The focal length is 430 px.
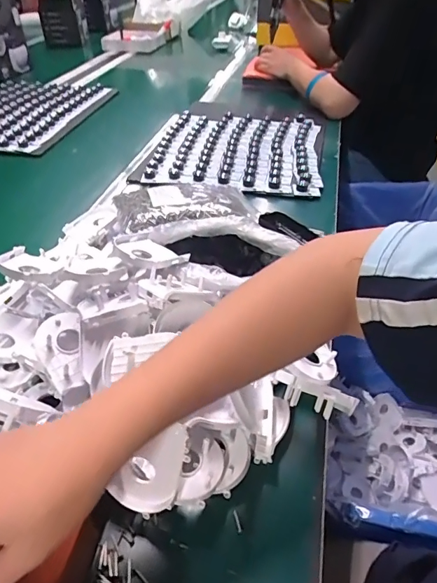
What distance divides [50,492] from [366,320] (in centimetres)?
21.4

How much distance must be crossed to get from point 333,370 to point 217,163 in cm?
51.5

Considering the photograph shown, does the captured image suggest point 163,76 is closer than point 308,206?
No

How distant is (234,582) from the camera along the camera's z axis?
32.9cm

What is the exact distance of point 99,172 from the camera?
114.1 centimetres

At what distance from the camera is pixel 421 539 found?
0.50m

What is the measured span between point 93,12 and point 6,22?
71.4 centimetres

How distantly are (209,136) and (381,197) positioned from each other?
1.663ft

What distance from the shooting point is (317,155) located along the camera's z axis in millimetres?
879

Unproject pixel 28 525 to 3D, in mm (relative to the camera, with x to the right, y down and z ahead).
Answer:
(-100, 123, 227)

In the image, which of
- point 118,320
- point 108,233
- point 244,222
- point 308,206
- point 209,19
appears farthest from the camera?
point 209,19

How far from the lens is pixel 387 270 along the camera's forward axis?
0.27 metres

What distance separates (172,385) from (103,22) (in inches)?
78.91

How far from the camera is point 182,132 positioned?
3.100 feet

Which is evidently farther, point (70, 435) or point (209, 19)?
point (209, 19)

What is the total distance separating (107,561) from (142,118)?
152.8 centimetres

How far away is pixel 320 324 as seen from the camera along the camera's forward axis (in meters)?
0.31

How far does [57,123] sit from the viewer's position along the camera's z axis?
101.0 centimetres

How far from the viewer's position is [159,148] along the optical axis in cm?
87.3

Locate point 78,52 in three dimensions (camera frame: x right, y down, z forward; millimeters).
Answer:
(-526, -900, 1630)

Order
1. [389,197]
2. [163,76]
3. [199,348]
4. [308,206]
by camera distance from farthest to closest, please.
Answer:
1. [163,76]
2. [389,197]
3. [308,206]
4. [199,348]

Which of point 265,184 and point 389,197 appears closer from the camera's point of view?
point 265,184

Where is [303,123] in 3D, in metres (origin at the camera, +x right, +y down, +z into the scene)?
(0.197, -0.389, 1.003)
